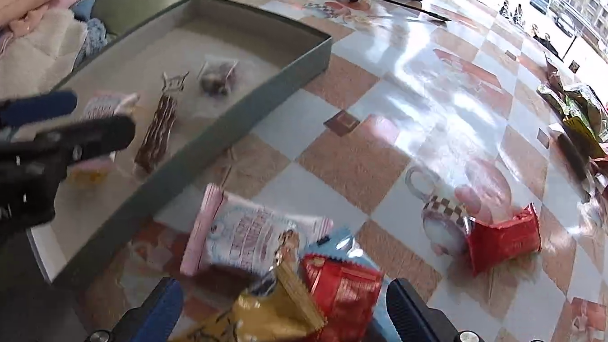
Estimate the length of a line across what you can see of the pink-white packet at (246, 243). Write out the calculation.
True size ≈ 6.3 cm
Edge pixels: (193, 227), (298, 259)
Size in pixels = √((298 − 193)² + (259 − 227)²) = 110 px
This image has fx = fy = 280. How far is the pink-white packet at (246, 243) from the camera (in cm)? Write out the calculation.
Distance = focal length × true size / size in pixels = 280 × 6.3 / 110 = 16.0 cm
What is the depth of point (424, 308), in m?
0.083
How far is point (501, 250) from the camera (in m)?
0.143
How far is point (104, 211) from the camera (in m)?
0.178
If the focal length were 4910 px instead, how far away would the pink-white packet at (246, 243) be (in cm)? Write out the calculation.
Distance = focal length × true size / size in pixels = 4910 × 6.3 / 110 = 281.2 cm
